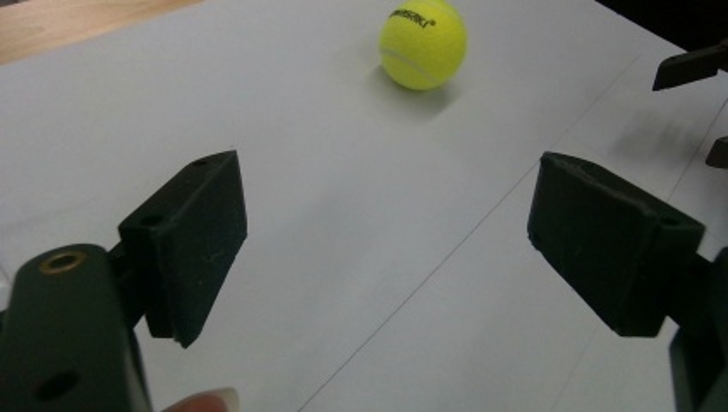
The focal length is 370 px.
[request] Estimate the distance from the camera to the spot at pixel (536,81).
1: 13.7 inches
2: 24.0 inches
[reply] 1: 13.7 inches
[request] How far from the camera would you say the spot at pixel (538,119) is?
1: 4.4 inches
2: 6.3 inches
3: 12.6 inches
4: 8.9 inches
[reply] 3: 12.6 inches
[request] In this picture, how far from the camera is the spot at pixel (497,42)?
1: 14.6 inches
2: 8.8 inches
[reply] 1: 14.6 inches
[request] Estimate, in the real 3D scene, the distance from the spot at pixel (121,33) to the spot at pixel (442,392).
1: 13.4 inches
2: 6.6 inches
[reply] 1: 13.4 inches
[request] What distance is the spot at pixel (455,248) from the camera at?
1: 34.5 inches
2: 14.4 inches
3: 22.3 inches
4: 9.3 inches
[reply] 4: 9.3 inches
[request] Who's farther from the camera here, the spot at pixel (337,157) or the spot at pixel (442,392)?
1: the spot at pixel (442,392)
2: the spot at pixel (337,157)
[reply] 2: the spot at pixel (337,157)
